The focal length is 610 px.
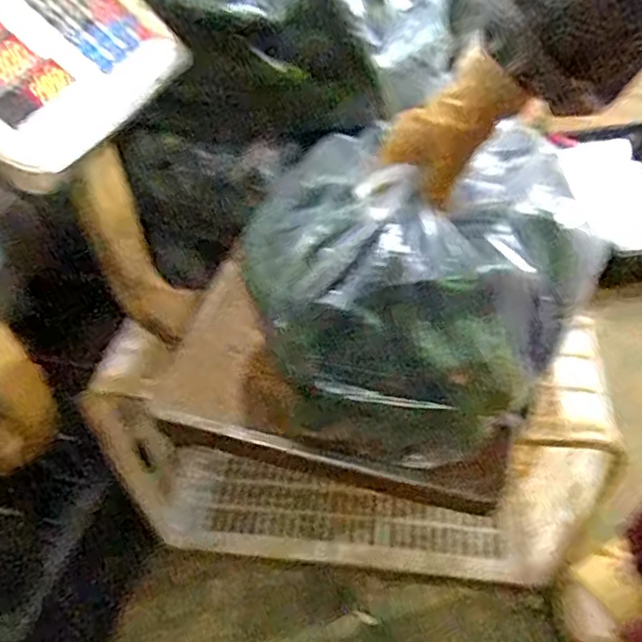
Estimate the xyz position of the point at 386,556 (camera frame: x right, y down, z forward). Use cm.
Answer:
(10.5, 37.4, 95.9)

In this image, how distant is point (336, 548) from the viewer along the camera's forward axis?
96.9 centimetres

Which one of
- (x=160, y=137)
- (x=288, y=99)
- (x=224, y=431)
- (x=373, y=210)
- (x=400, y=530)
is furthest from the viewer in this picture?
(x=400, y=530)

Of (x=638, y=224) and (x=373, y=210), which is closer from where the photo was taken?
(x=373, y=210)

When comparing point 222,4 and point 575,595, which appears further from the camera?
point 575,595

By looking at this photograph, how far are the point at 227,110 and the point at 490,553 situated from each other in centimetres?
75.1

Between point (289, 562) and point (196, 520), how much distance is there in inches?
6.64

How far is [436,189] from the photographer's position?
490mm

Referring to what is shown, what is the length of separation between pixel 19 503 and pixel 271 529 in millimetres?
384

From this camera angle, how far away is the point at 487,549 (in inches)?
37.28

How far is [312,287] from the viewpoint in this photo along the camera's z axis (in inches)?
18.64

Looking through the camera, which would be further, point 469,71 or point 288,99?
point 288,99

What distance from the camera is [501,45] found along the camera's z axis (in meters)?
0.43

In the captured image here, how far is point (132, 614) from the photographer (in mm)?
906

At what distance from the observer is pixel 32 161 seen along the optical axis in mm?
454

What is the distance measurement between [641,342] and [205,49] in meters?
1.06

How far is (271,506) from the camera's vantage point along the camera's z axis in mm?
1029

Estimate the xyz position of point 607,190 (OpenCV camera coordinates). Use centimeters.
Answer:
(76.2, -34.6, 161.7)

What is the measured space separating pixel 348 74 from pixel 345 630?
2.550 feet

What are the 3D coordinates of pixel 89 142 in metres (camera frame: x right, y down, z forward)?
(-0.185, -0.142, 0.491)

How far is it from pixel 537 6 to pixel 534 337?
0.832 ft

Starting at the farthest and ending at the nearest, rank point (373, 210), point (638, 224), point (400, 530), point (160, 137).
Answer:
1. point (638, 224)
2. point (400, 530)
3. point (160, 137)
4. point (373, 210)

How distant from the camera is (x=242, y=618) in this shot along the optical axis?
915 mm
